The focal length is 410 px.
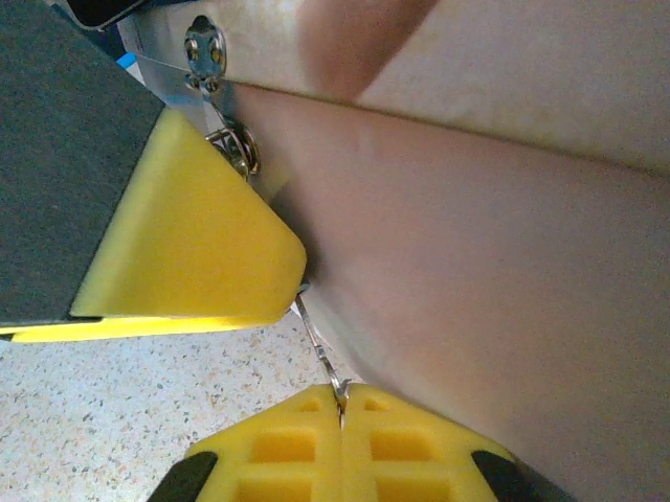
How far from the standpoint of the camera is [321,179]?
0.076 m

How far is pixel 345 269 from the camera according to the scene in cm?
8.2

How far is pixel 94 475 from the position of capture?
20.7 centimetres

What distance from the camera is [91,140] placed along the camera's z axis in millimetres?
63

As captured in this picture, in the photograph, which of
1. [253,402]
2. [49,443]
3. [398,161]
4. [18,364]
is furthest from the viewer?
[18,364]

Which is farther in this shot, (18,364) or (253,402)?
(18,364)

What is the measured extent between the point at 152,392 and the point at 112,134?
0.199 meters

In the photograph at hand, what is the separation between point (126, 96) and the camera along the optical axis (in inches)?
2.58

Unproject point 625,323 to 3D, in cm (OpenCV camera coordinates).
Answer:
(2.9, 0.7, 4.1)

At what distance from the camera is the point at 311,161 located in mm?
77

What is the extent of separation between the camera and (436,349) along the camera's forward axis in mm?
69

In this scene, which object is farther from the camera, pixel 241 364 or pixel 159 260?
pixel 241 364

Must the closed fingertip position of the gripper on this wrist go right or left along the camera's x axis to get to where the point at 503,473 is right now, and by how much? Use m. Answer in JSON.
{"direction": "right", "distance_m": 0.022}

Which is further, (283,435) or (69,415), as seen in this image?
(69,415)

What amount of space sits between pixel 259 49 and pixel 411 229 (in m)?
0.042

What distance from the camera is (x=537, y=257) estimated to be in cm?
4.6

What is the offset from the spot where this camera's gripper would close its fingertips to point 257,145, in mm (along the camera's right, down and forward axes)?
(-19, -60, 0)

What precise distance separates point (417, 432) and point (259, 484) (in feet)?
0.092

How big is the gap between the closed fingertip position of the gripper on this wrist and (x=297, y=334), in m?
0.127

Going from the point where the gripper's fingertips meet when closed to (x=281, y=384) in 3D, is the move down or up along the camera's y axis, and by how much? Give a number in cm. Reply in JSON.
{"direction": "down", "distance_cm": 3.0}

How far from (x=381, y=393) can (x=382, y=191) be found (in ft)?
0.144

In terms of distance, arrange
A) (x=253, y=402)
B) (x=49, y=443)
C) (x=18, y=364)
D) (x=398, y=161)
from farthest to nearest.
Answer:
1. (x=18, y=364)
2. (x=49, y=443)
3. (x=253, y=402)
4. (x=398, y=161)

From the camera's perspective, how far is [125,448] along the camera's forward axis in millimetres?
211

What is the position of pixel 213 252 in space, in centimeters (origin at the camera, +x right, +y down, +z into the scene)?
(-2.1, 0.0, 7.1)

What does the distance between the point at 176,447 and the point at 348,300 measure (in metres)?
0.165

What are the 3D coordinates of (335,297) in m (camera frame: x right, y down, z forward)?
(0.000, 0.009, 0.092)

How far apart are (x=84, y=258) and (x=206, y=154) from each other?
25mm
